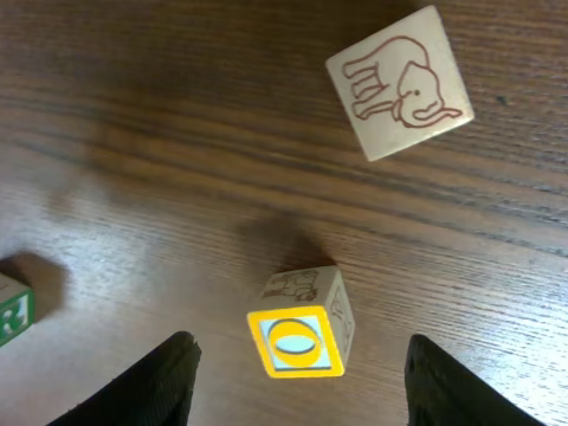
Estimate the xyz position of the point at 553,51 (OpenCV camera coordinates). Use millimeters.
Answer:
(81, -49, 111)

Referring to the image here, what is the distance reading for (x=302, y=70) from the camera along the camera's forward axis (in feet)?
0.444

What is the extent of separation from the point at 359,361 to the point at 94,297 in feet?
0.455

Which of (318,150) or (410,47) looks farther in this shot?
(318,150)

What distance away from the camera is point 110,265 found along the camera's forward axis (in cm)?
19.3

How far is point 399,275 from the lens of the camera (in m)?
0.148

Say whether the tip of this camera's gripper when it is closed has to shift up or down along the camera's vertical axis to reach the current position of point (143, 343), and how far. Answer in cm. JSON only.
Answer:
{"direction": "down", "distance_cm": 3.4}

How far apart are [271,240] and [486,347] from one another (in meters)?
0.095

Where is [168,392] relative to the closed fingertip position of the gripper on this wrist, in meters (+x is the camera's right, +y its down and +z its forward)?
(-0.027, 0.002, -0.016)

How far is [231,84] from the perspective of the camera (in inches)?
5.70

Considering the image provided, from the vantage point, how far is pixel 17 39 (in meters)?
0.167

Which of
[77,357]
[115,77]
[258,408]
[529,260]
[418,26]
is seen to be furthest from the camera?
[77,357]

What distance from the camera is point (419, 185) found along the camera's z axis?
5.33 inches

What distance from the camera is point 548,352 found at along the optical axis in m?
0.140

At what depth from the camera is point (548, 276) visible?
0.131 metres

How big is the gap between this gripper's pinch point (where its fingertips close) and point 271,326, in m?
0.043

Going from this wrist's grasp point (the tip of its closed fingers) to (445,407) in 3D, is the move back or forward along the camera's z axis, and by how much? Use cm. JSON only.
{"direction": "back", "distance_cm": 2.5}

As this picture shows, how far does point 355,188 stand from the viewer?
0.143 m

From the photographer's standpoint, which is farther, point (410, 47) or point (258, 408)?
point (258, 408)

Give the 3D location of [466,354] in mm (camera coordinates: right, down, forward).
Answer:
(73, 57, 150)

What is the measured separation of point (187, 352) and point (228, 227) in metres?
0.079

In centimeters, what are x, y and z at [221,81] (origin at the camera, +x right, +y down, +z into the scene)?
(-2.3, -5.0, 14.5)

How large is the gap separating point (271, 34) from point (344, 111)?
37mm

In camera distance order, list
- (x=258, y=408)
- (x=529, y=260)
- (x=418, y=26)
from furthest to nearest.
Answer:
(x=258, y=408) → (x=529, y=260) → (x=418, y=26)

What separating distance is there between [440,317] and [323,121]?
89 mm
